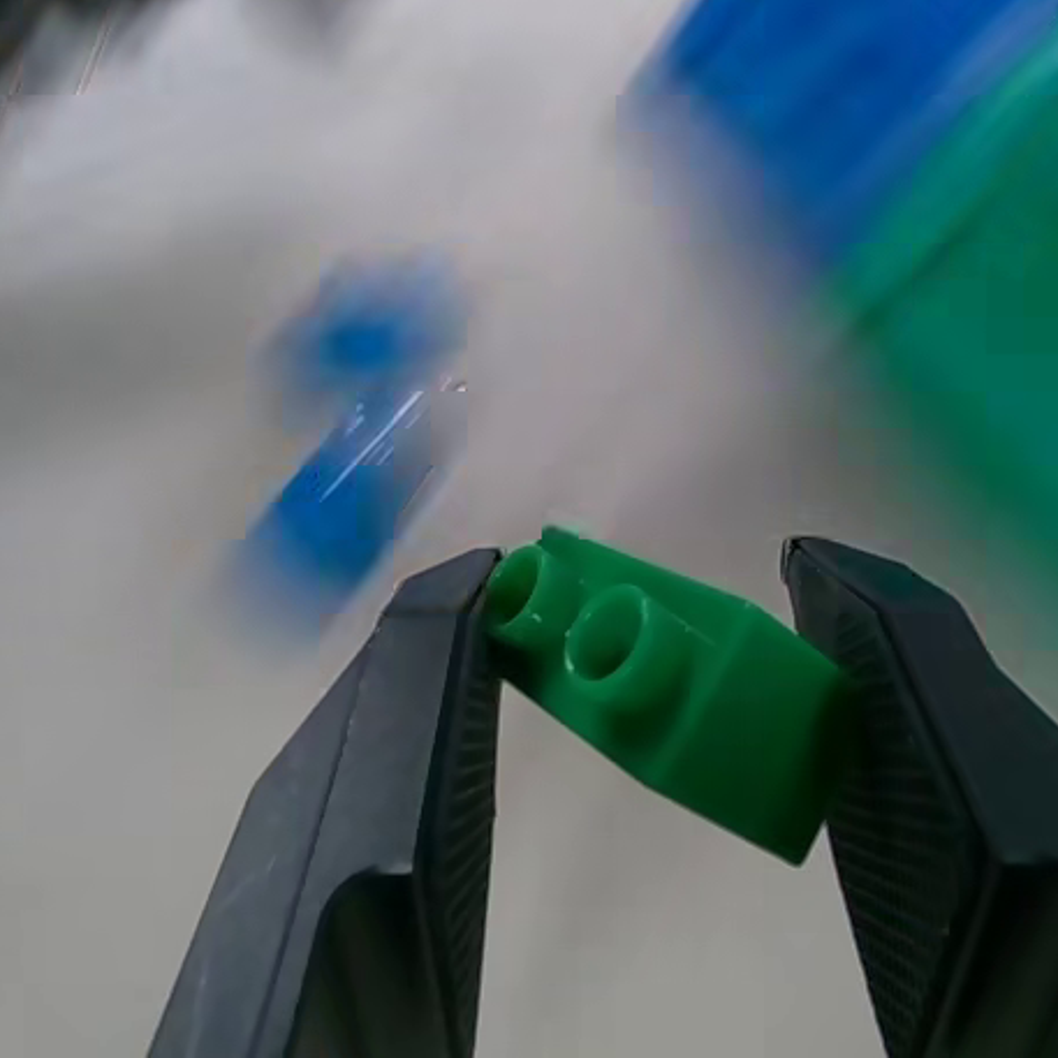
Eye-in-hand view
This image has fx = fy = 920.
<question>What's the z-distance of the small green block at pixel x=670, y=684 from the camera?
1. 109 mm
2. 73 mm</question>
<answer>2</answer>
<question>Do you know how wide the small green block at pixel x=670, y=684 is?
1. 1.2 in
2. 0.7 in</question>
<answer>2</answer>
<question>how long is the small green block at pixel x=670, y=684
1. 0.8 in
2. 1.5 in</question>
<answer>2</answer>
